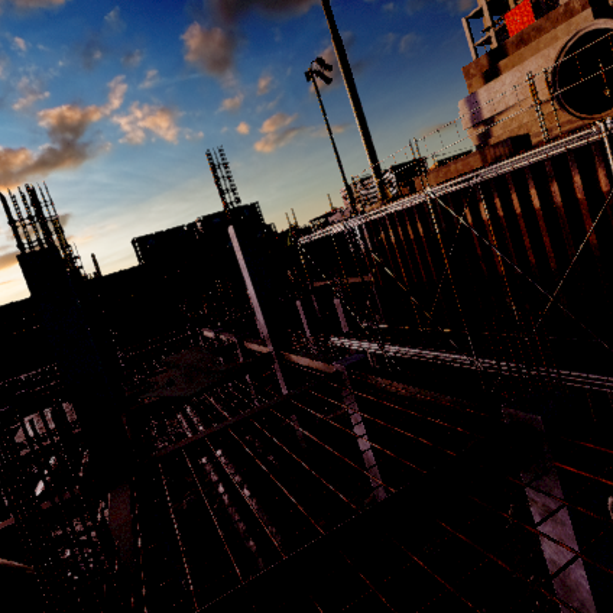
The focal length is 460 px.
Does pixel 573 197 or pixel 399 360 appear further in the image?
pixel 399 360

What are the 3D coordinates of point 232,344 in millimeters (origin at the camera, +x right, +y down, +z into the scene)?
(-3130, 1553, 19437)

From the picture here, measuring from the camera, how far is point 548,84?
29.4 feet

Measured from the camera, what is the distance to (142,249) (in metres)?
43.4

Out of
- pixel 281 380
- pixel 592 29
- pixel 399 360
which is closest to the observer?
pixel 592 29

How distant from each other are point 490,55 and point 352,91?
4364mm

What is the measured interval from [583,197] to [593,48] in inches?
119

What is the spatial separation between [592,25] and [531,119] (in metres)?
4.95

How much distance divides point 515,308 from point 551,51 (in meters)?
6.66

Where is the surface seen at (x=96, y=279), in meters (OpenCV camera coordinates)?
(-16.96, -2.23, 37.42)

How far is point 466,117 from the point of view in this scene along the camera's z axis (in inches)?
569

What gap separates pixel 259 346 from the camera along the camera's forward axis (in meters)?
16.6

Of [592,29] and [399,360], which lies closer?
[592,29]

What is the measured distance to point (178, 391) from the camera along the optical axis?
44.1ft

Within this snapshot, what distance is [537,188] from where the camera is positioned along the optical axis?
30.7 ft

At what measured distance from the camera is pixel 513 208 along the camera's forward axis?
10.2 metres

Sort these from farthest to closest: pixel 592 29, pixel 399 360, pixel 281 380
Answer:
pixel 399 360
pixel 281 380
pixel 592 29

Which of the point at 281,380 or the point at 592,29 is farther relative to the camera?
the point at 281,380

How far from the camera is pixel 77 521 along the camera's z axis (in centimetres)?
1789

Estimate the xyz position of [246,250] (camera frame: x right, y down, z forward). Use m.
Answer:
(-1.88, -1.75, 14.26)

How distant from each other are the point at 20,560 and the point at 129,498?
9958 millimetres

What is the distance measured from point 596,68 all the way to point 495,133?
467 cm

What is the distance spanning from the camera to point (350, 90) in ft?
49.5
